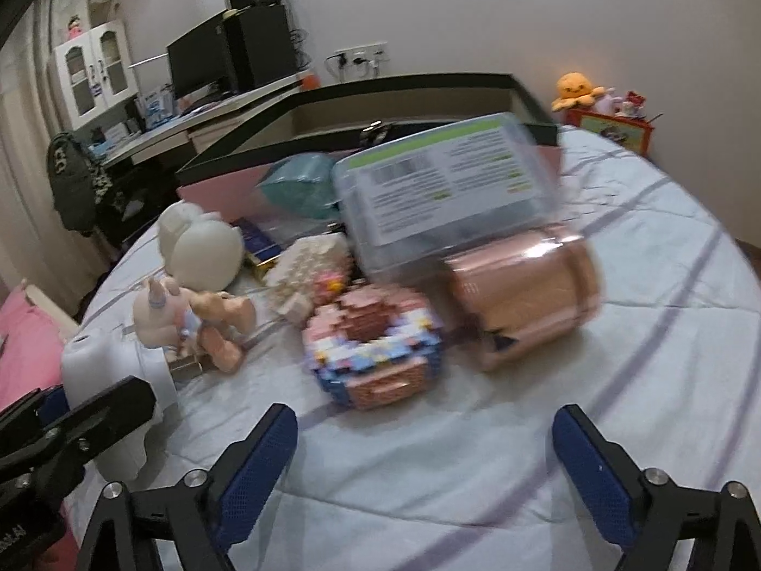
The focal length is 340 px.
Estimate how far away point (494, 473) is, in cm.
10.1
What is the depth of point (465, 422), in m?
0.115
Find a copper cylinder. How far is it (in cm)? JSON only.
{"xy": [530, 286], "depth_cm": 11.1}
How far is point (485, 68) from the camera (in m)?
1.057
